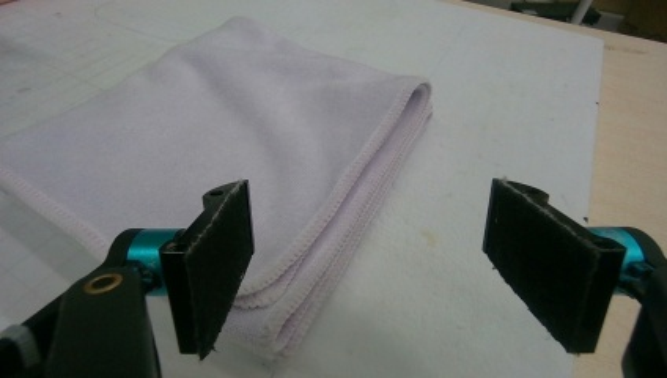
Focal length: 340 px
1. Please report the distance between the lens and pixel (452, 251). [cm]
17.1 cm
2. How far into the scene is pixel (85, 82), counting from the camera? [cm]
26.6 cm
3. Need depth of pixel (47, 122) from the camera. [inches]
8.6 in
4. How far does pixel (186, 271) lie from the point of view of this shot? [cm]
6.4 cm
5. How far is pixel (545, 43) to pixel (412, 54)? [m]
0.135 m
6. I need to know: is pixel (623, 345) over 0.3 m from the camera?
no
